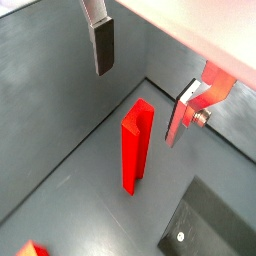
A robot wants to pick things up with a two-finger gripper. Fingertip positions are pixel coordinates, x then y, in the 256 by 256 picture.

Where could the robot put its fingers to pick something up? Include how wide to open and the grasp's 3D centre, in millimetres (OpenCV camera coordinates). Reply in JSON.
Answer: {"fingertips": [[118, 118], [155, 153]], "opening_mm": 62, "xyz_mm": [14, 6, 206]}

